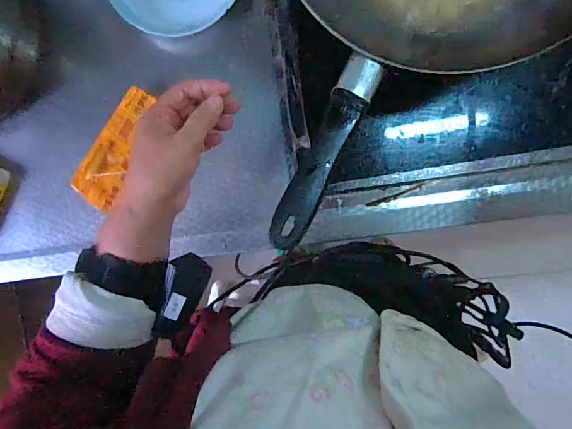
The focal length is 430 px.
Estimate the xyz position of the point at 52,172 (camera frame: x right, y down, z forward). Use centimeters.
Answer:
(-31.4, -5.6, 54.8)

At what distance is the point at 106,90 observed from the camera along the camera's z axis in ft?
1.872

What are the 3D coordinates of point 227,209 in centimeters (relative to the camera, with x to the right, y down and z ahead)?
(-7.4, -0.6, 52.3)

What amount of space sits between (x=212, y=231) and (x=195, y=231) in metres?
0.020

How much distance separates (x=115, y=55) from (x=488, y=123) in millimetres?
481

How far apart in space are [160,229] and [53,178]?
304 mm

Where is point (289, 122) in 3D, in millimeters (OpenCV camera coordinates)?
(2, -108, 508)

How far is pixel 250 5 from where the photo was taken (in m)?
0.510

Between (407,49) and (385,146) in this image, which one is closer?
(407,49)

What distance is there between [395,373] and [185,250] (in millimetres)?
293

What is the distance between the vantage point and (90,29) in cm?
57.3

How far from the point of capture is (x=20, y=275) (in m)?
0.589

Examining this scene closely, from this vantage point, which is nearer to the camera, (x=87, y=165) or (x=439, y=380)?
(x=439, y=380)

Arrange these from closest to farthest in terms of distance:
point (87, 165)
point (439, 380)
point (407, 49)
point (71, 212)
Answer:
1. point (439, 380)
2. point (407, 49)
3. point (87, 165)
4. point (71, 212)

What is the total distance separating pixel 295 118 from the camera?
0.505m

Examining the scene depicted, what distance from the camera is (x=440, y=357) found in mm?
364

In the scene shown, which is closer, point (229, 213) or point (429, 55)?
point (429, 55)

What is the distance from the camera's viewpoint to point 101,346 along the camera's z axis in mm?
330

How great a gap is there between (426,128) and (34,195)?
1.630 feet

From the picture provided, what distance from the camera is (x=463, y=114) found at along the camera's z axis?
489 mm

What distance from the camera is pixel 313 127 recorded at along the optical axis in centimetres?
49.8

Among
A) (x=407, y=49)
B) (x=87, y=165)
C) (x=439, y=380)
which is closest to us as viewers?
(x=439, y=380)

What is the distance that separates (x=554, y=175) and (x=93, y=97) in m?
0.571
